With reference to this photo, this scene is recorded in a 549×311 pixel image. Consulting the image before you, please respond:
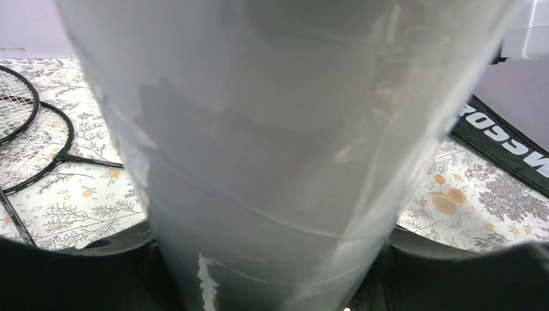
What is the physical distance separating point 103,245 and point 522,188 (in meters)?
0.698

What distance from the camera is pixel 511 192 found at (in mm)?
519

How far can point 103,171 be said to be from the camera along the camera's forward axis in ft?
1.283

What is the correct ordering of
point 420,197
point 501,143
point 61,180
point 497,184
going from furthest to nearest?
point 501,143 > point 497,184 > point 420,197 > point 61,180

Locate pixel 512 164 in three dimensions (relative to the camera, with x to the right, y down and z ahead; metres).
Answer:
(0.478, 0.013, 0.556)

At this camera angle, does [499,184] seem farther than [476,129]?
No

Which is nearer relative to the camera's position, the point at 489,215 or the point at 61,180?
the point at 61,180

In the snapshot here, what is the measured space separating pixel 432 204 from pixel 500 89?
485mm

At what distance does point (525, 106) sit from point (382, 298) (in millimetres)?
849

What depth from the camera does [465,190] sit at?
1.641 ft

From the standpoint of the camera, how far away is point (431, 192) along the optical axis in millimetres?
481

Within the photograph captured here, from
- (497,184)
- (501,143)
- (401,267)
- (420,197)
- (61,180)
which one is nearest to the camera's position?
(401,267)

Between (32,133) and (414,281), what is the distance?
0.530m

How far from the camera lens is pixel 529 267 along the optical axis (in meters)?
0.037

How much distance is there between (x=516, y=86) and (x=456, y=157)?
317 millimetres

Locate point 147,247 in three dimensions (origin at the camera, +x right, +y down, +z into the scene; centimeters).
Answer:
(-3.5, 2.4, 7.5)

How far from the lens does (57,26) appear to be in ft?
1.696

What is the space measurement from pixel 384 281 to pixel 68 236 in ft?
1.243

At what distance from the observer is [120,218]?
0.351 meters

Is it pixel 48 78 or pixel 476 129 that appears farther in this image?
pixel 476 129

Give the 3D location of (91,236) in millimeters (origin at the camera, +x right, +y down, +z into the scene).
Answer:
(-222, 93, 331)

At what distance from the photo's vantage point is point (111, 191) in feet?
1.225

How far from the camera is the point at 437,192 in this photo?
0.484 m
